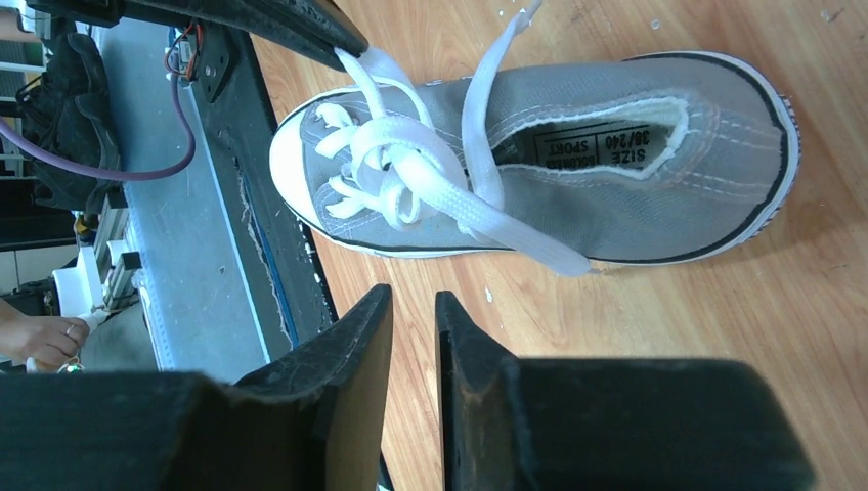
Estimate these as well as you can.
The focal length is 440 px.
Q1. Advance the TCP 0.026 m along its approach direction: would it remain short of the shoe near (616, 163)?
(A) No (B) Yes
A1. (A) No

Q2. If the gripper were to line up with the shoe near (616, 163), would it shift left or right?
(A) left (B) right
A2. (B) right

